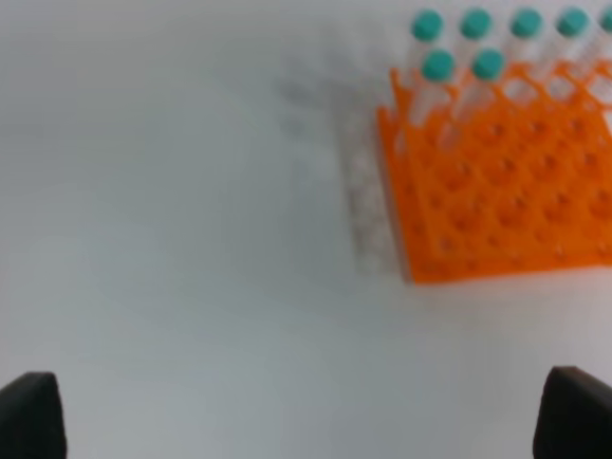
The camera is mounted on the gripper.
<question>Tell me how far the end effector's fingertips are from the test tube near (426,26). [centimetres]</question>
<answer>Around 33.8 cm</answer>
